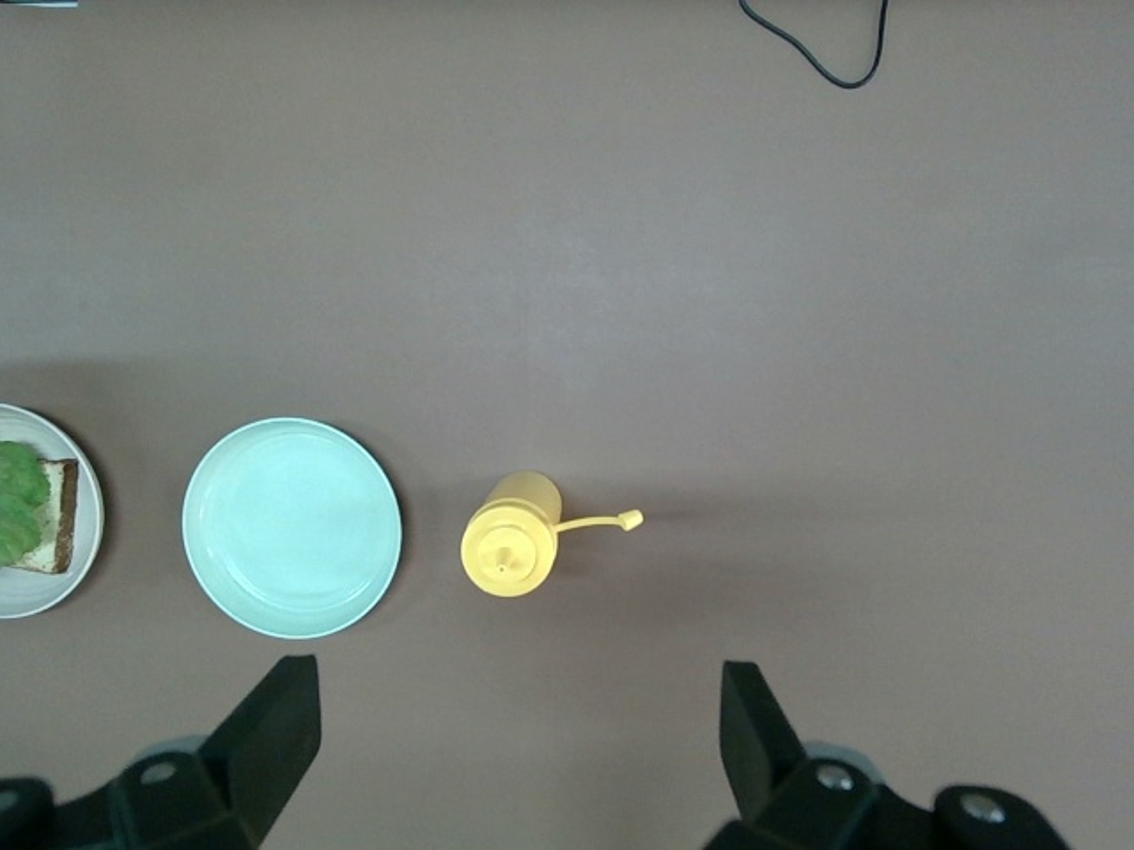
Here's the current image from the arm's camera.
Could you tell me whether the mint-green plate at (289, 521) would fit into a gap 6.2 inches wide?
nope
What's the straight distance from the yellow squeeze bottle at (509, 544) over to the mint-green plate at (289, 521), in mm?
282 millimeters
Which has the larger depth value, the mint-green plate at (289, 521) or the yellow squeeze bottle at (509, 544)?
the mint-green plate
